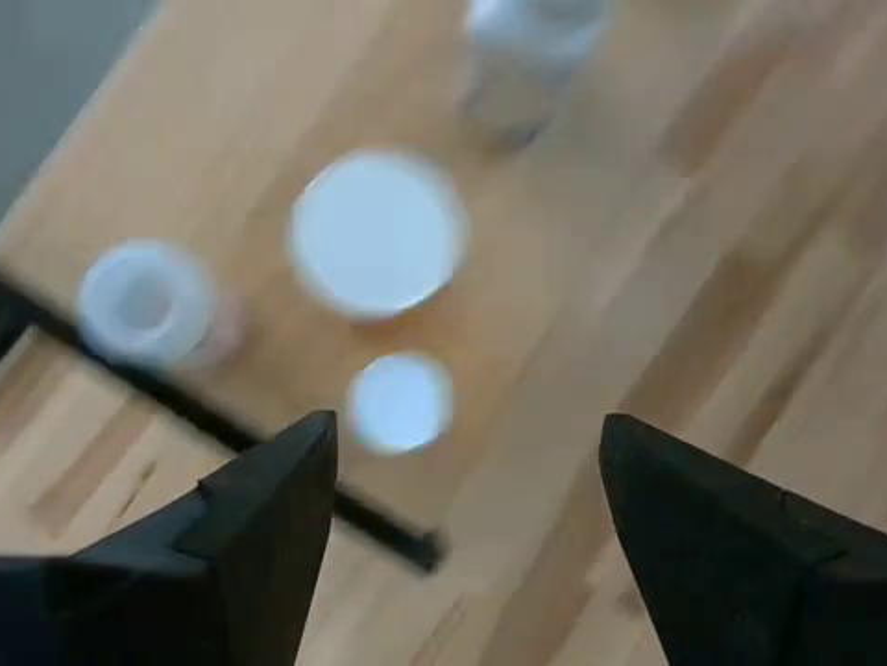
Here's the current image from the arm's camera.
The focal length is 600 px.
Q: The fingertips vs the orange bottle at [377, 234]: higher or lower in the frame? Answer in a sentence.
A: The fingertips are lower in the frame.
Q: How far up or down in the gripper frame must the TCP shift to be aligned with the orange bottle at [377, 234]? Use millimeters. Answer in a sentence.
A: The gripper's vertical error to the orange bottle at [377, 234], expressed in its own frame, is 27 millimeters up.
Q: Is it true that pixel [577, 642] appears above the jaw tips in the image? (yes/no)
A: No.
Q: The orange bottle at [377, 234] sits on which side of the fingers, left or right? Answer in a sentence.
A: Relative to the gripper, the orange bottle at [377, 234] is on the left.
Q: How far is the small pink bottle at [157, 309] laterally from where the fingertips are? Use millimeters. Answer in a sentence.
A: Compared with the fingertips, the small pink bottle at [157, 309] sits off to the side by 82 millimeters to the left.
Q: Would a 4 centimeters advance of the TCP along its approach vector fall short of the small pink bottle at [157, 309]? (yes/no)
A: Yes.
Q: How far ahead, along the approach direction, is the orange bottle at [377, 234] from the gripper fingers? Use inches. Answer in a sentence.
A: Depth-wise, along the approach, the orange bottle at [377, 234] lies in front of the fingers by 2.4 inches.
